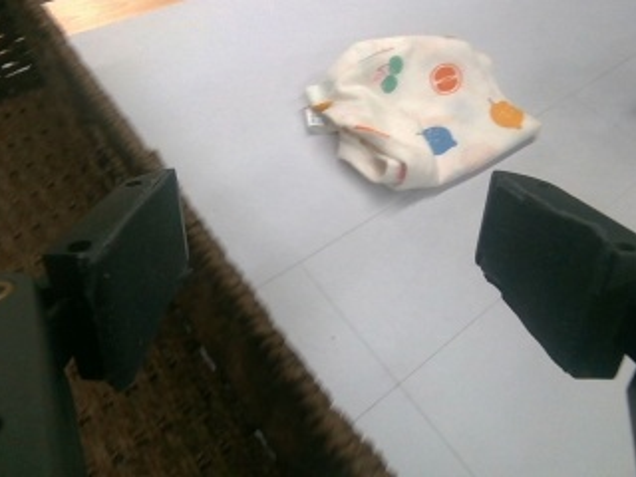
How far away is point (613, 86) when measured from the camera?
0.41 metres

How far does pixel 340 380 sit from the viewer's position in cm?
22.9

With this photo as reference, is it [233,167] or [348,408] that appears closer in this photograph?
[348,408]

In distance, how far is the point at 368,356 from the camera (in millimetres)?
238

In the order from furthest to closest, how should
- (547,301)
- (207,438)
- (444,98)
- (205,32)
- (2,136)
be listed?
(205,32), (444,98), (2,136), (207,438), (547,301)

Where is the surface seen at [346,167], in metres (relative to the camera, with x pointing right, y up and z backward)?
(0.020, 0.051, -0.313)

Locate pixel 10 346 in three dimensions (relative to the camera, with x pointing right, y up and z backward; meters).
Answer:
(-0.044, -0.015, -0.059)

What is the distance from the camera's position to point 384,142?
0.29 meters

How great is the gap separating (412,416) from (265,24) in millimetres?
356

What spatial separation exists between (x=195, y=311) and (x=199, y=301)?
2.5 centimetres

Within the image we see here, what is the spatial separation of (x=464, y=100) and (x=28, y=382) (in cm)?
35.7

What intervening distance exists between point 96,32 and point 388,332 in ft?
1.17

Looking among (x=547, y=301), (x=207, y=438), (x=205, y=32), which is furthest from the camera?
(x=205, y=32)

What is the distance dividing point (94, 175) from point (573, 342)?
0.29 m

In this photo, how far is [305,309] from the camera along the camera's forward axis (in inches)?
9.76

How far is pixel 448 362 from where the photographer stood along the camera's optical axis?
24.2 cm

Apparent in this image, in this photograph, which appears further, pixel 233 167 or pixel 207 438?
pixel 233 167

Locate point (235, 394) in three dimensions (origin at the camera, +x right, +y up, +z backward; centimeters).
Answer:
(-4.1, -7.8, -21.2)

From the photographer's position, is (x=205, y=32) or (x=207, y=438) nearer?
(x=207, y=438)

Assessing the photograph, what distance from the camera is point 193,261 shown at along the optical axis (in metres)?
0.15

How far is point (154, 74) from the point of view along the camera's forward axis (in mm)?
347

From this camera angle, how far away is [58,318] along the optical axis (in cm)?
7.2

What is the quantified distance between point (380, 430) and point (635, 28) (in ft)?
1.64
